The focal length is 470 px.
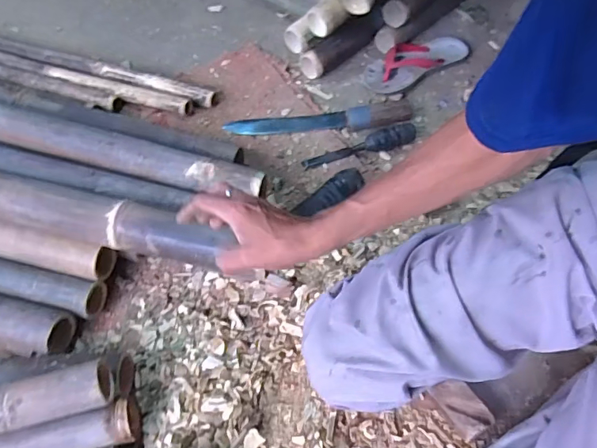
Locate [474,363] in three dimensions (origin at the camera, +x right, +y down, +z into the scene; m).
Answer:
(0.179, 0.142, 0.481)

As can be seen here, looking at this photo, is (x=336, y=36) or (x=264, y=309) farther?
(x=336, y=36)

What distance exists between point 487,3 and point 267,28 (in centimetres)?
46.4

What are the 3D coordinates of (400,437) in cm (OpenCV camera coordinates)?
(12.1, 25.4, 56.3)

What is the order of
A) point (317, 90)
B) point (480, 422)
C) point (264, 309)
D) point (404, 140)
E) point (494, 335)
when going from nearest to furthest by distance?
point (494, 335)
point (480, 422)
point (264, 309)
point (404, 140)
point (317, 90)

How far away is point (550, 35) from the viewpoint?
0.741 ft

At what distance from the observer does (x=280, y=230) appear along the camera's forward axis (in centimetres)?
43.4

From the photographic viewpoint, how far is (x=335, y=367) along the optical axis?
1.597ft

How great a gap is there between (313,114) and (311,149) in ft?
0.281

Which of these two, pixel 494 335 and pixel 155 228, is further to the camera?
pixel 155 228

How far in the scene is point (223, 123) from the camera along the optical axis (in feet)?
2.747

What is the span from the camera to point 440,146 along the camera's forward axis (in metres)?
0.406

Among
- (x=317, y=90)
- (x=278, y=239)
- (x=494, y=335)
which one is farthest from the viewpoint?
(x=317, y=90)

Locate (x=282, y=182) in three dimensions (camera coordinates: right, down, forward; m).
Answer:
(-0.026, -0.066, 0.753)

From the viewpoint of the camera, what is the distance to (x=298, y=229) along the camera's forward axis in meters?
0.434

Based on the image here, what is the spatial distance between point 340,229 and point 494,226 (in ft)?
0.532

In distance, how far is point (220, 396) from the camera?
558 mm

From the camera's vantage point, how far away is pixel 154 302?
650 mm

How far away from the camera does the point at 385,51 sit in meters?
0.904

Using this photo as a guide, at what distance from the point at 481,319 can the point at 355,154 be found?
384 millimetres

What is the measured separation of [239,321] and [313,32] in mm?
522

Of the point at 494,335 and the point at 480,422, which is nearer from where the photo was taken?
the point at 494,335

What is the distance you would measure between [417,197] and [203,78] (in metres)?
0.607
